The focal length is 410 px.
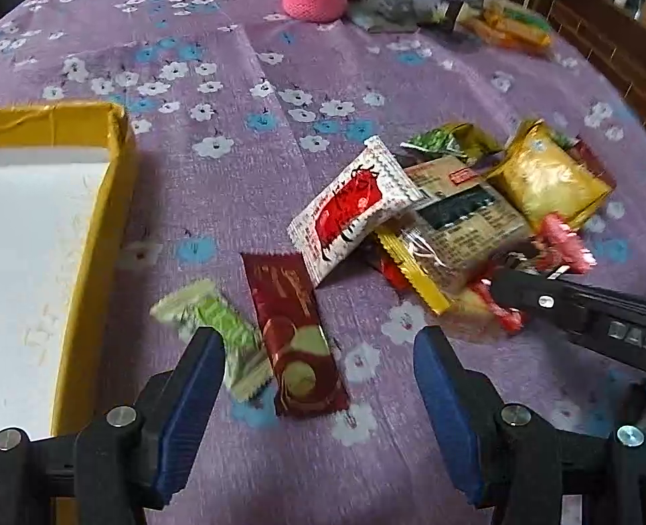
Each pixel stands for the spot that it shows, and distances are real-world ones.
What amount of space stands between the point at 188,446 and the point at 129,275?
0.137 m

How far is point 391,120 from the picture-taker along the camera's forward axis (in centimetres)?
30.9

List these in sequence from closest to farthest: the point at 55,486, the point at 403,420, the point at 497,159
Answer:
the point at 55,486
the point at 403,420
the point at 497,159

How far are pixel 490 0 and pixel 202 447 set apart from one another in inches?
22.92

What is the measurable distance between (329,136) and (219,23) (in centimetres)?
24.0

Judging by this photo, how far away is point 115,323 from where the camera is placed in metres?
0.180

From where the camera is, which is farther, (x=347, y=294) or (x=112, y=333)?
(x=347, y=294)

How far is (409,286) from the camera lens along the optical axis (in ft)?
0.715

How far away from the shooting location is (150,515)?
0.429 ft

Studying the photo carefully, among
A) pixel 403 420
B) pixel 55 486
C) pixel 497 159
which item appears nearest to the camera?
pixel 55 486

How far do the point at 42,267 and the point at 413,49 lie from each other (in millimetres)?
412

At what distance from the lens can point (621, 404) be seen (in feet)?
0.598

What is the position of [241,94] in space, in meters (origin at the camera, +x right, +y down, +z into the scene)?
(-0.064, -0.132, 0.304)

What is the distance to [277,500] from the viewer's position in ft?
0.474

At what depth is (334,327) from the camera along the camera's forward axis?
7.79 inches

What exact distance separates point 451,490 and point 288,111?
0.880 feet

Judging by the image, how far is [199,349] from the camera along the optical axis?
111 millimetres

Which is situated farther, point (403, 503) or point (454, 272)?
point (454, 272)

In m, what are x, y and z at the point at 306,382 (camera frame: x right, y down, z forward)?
(-0.007, 0.049, 0.166)

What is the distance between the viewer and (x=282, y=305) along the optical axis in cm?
18.4

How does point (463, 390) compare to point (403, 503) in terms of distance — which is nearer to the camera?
point (463, 390)

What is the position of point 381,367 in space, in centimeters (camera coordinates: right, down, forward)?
(2.7, 4.9, 18.8)

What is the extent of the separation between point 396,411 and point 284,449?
0.052 metres
